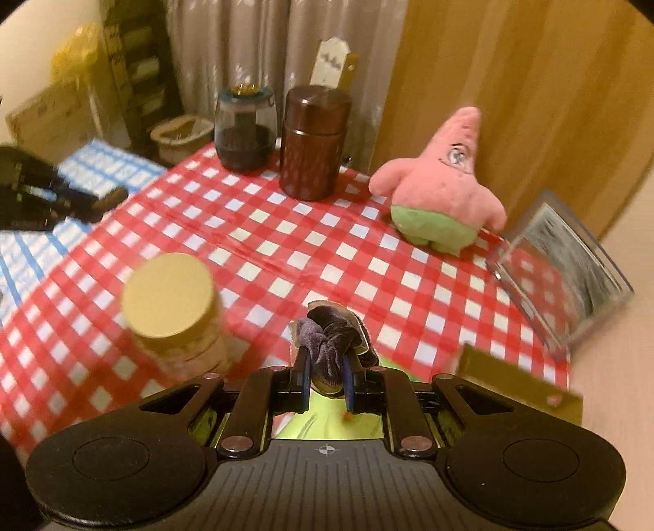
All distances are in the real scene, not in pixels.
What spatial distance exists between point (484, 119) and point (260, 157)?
43.2 centimetres

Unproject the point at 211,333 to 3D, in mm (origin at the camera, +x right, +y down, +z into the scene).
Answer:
(-107, 47, 265)

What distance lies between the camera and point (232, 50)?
1334 millimetres

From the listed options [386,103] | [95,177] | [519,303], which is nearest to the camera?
[519,303]

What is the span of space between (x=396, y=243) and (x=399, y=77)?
12.07 inches

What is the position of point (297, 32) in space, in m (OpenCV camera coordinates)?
(-0.148, -1.243, 1.136)

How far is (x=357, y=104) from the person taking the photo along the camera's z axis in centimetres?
131.4

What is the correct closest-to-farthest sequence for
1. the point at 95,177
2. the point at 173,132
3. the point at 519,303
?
the point at 519,303, the point at 95,177, the point at 173,132

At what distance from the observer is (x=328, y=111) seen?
424 millimetres

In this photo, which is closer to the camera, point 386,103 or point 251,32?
point 386,103

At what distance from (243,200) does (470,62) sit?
475mm

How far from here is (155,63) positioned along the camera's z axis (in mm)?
1481

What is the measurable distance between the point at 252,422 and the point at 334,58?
1193 millimetres

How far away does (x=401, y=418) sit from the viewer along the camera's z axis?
0.234 feet

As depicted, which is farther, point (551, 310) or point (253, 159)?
point (253, 159)

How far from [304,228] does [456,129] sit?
310 millimetres

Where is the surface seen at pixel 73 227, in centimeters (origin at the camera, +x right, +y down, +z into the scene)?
(-87.2, -18.7, 76.8)

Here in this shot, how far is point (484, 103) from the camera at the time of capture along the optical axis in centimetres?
40.5

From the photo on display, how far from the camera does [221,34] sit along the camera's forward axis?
125.6 cm

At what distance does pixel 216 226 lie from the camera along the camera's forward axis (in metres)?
0.486

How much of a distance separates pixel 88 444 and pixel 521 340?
0.526m

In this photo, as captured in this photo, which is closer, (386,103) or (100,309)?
(100,309)

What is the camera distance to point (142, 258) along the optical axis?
0.426m
